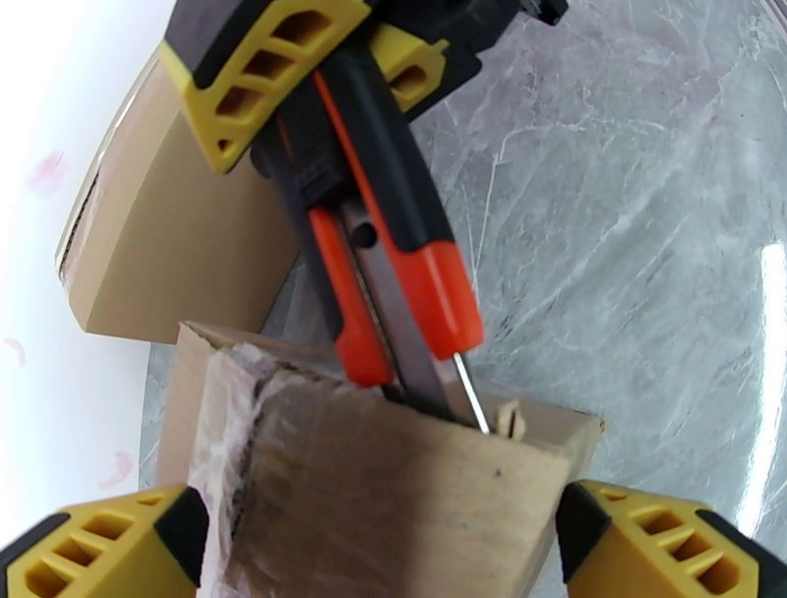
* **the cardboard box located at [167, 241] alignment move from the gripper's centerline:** 14.2 cm to the left / 1.2 cm up
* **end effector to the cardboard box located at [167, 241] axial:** 17.4 cm
